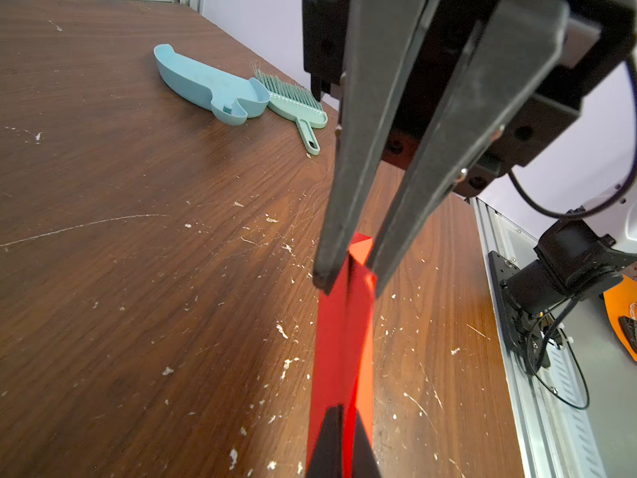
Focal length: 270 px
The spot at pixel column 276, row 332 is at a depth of 21.3cm.
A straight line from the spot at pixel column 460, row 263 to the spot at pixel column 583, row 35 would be 36.7cm long.
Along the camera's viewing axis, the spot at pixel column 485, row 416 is 24.1cm out.
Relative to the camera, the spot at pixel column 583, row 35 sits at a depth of 7.9cm.
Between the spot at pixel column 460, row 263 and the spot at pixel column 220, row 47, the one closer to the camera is the spot at pixel column 460, row 263.
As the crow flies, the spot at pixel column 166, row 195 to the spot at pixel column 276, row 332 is 15.3cm.
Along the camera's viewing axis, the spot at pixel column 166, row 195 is 25.6cm out.
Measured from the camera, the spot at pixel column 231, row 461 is 15.2cm away.
